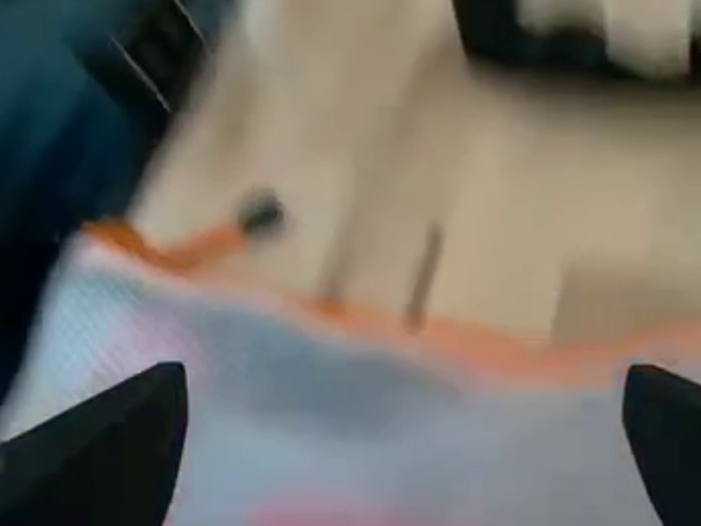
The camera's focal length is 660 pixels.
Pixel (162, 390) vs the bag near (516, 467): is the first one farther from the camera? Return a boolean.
False
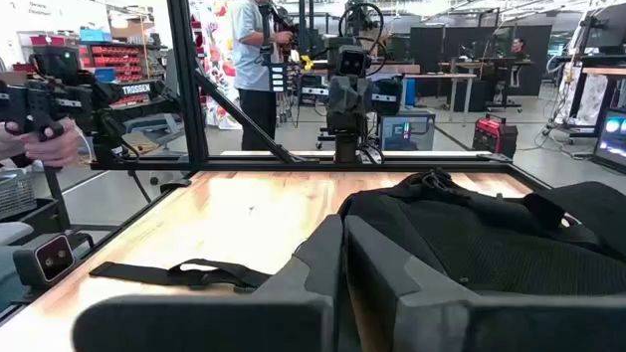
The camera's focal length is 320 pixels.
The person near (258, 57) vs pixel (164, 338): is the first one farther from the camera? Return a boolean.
True
